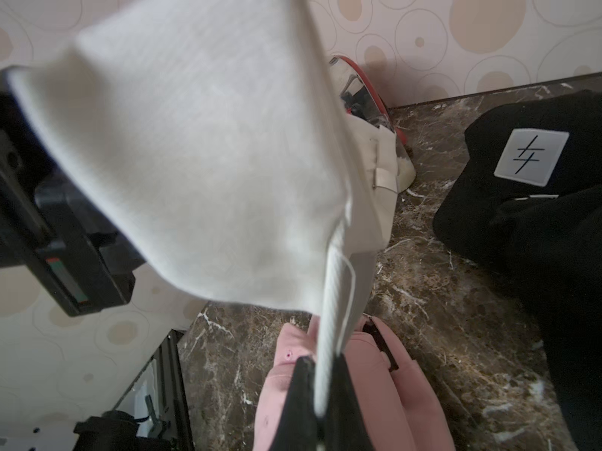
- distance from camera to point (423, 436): 200 millimetres
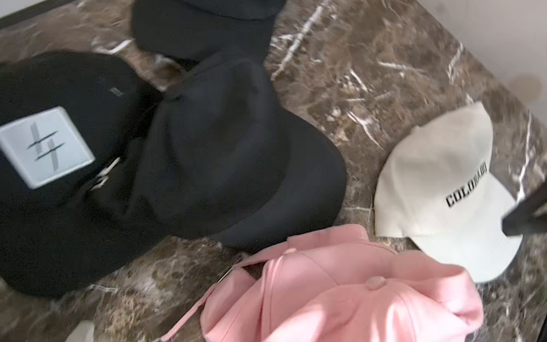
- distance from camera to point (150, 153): 257 millimetres
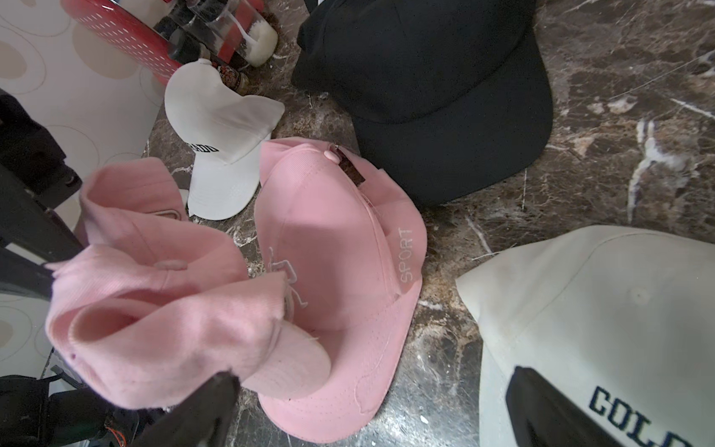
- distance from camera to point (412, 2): 201 millimetres
